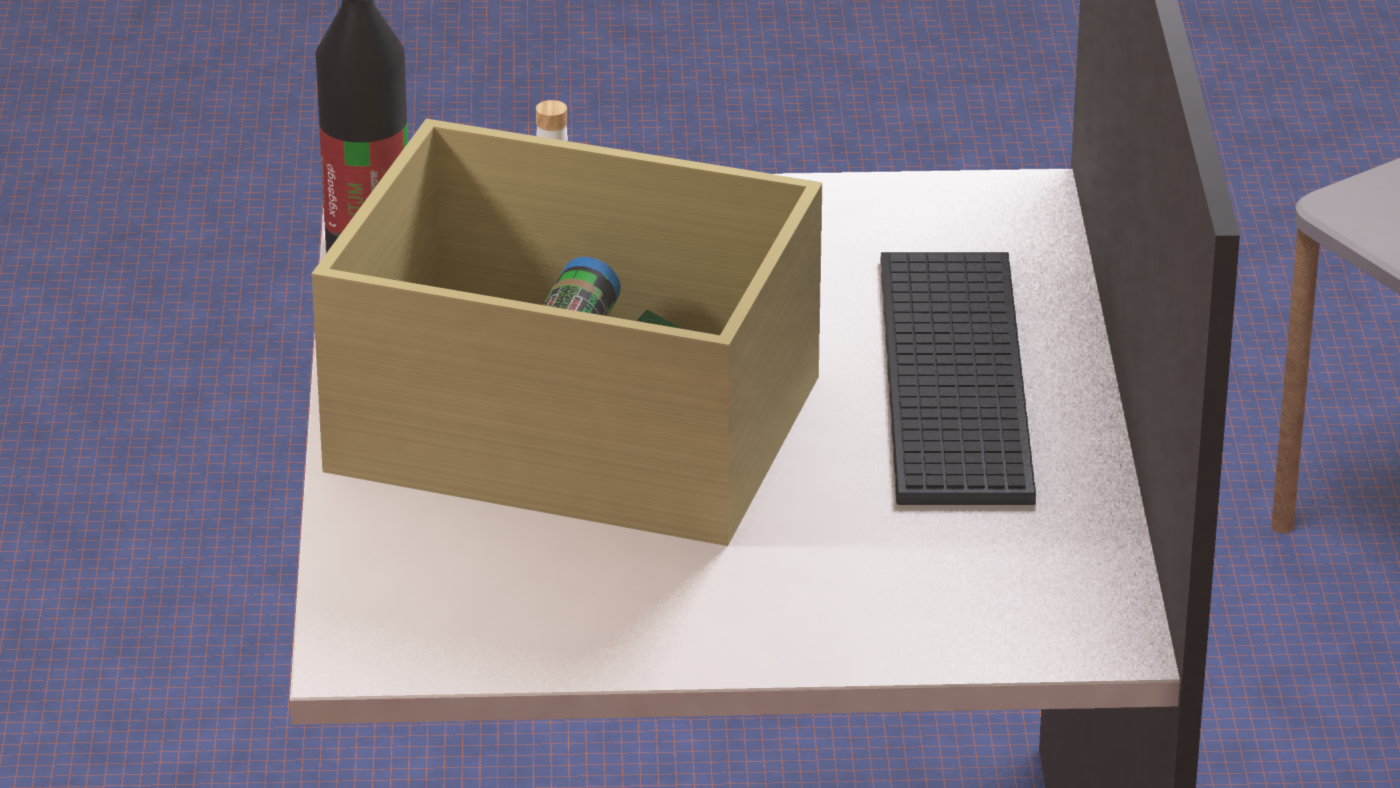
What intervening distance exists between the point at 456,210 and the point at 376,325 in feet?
0.961

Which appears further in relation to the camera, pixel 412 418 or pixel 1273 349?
pixel 1273 349

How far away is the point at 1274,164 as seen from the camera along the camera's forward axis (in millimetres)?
6214

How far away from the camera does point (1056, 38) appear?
651.9 centimetres

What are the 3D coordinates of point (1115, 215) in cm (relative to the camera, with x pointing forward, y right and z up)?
(430.8, 40.3, 17.3)

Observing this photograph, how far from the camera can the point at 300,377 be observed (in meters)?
5.752

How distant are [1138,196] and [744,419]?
427mm

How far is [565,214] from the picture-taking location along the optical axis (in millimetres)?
4300

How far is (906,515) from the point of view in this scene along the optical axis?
4.128m

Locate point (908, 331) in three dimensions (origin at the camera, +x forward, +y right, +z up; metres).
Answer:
(4.363, 0.205, 0.061)

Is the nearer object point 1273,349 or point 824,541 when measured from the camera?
point 824,541

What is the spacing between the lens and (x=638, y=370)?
4.011 meters

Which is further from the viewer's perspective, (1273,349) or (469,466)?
(1273,349)

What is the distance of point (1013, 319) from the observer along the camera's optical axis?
4388 mm

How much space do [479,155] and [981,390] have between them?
0.535 m

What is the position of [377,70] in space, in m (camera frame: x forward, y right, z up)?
(4.357, -0.316, 0.317)

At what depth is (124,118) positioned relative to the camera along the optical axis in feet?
20.725

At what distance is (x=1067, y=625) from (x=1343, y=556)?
150.7 centimetres

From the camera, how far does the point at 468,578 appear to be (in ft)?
13.264

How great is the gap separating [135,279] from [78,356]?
0.199m

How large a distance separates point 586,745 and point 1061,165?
1467 mm
